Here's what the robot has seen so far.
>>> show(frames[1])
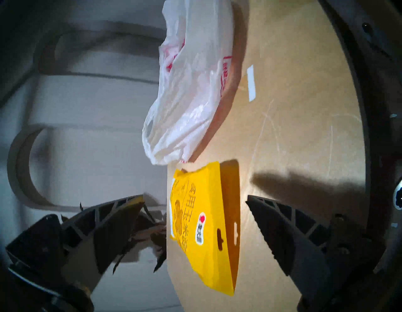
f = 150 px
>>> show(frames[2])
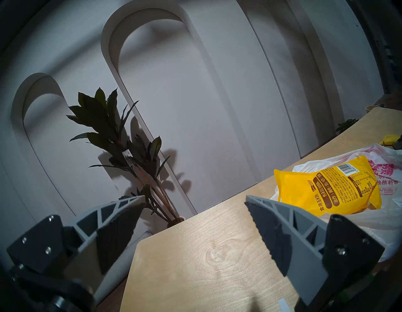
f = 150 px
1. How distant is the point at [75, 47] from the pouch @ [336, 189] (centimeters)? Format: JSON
{"answer_cm": 186.5}
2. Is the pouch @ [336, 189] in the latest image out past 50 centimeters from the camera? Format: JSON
{"answer": false}
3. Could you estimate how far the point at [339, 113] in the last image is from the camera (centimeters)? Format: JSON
{"answer_cm": 157.3}
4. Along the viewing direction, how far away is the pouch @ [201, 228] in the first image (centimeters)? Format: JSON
{"answer_cm": 21.6}
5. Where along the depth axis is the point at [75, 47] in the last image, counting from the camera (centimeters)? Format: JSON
{"answer_cm": 105.0}
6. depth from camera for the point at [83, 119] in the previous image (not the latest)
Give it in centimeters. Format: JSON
{"answer_cm": 129.6}
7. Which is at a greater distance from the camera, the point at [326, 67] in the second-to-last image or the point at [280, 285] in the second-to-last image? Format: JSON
{"answer": "point at [280, 285] in the second-to-last image"}
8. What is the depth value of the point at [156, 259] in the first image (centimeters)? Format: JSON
{"answer_cm": 139.3}
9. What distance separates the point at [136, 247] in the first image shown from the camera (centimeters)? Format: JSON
{"answer_cm": 133.4}
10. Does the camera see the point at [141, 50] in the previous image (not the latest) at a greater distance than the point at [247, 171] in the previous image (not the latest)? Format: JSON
{"answer": true}
